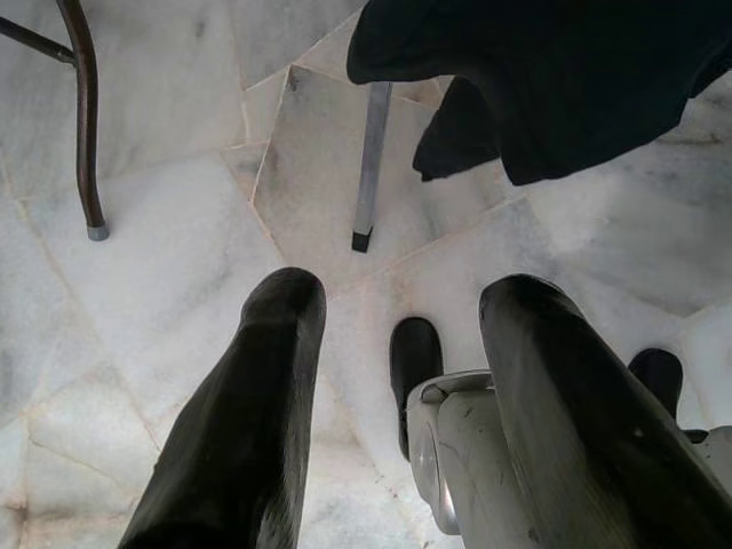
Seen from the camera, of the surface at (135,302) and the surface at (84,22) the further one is the surface at (135,302).
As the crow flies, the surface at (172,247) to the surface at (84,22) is 28.2cm.
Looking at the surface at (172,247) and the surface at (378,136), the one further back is the surface at (172,247).
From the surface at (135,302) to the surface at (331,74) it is 42.3cm.
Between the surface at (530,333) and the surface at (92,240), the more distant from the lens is the surface at (92,240).
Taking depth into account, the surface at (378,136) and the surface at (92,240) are 44.8cm apart.
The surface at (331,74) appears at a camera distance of 65.4cm.
